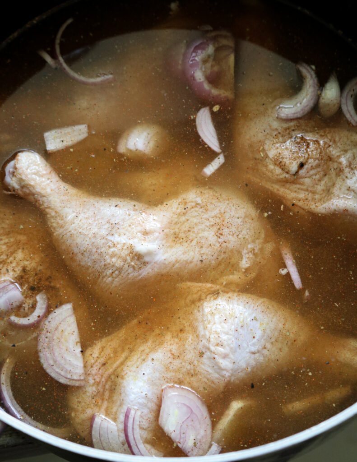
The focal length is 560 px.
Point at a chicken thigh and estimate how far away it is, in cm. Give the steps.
Position in the image: (145, 234)
Edges: (6, 184), (270, 262)
Size in the image = sqrt((270 - 6)^2 + (262 - 184)^2) = 275 px
Physical size: about 20.8 cm
Depth = focal length * physical size / size in the image = 560 * 20.8 / 275 = 42.4 cm
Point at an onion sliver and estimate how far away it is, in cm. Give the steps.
Position in the image: (61, 346)
Edges: (57, 308), (67, 384)
Size in the image = sqrt((67 - 57)^2 + (384 - 308)^2) = 77 px
Physical size: about 5.6 cm
Depth = focal length * physical size / size in the image = 560 * 5.6 / 77 = 40.7 cm
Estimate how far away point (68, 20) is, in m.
0.460
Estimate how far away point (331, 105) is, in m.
0.444
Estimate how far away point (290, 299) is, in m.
0.424
